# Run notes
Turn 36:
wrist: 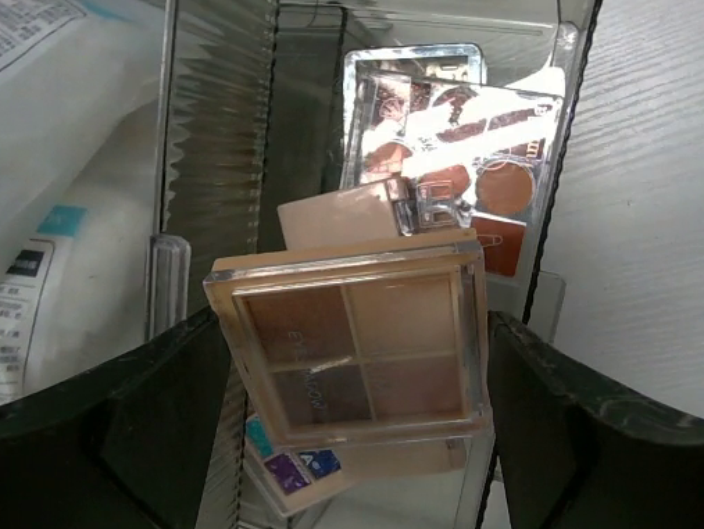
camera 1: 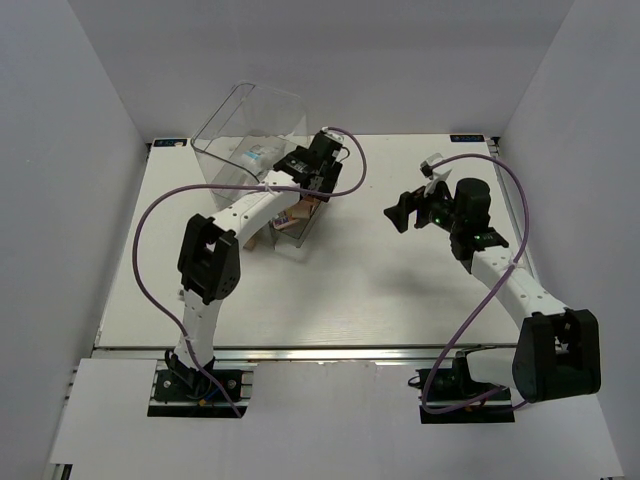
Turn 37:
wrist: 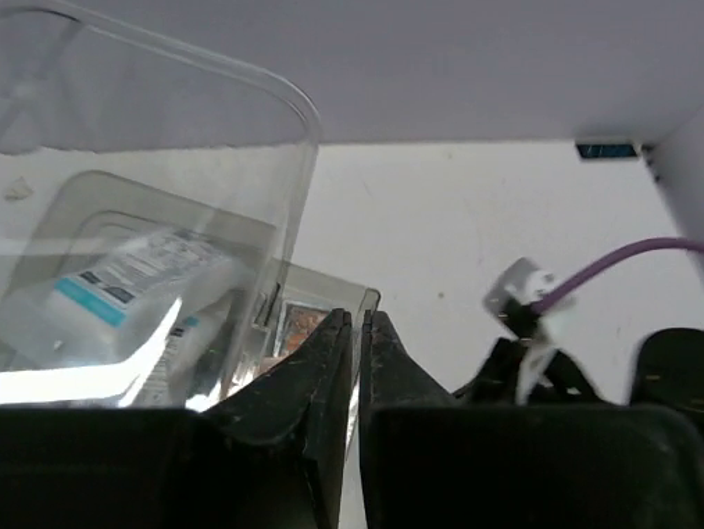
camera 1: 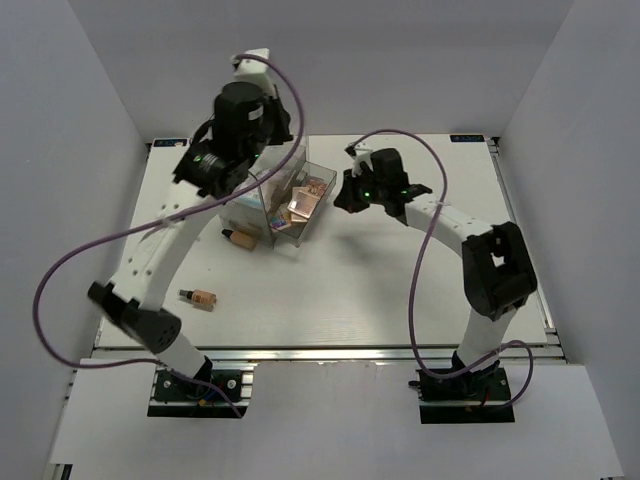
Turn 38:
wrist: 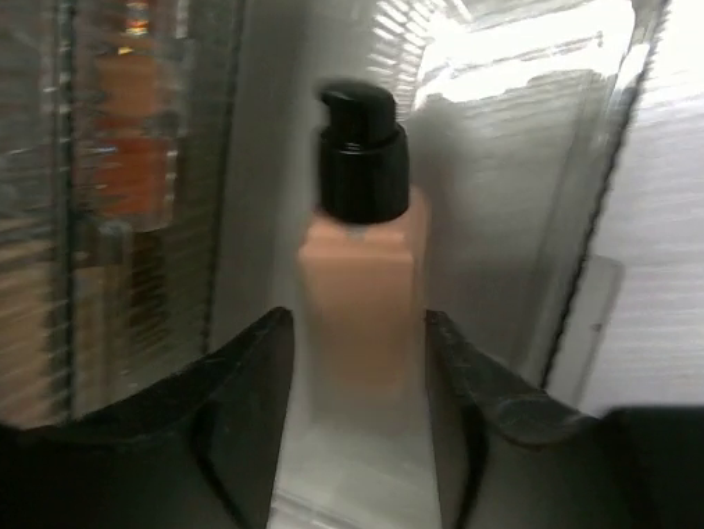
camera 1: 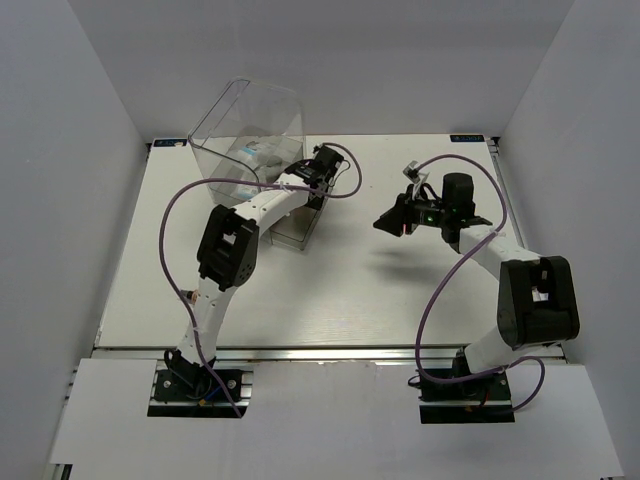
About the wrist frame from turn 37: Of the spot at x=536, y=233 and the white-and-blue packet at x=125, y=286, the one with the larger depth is the spot at x=536, y=233.
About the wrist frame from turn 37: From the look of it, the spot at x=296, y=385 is 9.2 centimetres from the camera.
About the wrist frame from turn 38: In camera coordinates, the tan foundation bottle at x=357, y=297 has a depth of 14.1 centimetres.
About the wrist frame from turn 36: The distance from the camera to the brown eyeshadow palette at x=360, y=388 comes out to 14.9 centimetres.
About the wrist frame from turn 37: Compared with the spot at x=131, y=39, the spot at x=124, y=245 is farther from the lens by 9.7 centimetres.
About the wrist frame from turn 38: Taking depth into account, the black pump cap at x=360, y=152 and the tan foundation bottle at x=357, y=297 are 3.8 centimetres apart.
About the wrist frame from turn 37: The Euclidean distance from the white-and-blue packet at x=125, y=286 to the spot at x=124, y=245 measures 4.6 centimetres.
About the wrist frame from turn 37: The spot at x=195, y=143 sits 40.2 centimetres from the camera.
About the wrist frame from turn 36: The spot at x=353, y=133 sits 19.7 centimetres from the camera.
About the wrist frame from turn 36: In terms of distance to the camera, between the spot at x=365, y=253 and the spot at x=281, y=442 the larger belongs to the spot at x=281, y=442.
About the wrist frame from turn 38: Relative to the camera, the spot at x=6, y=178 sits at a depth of 9.1 centimetres.
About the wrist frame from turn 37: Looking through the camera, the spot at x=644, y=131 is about 80.7 centimetres away.
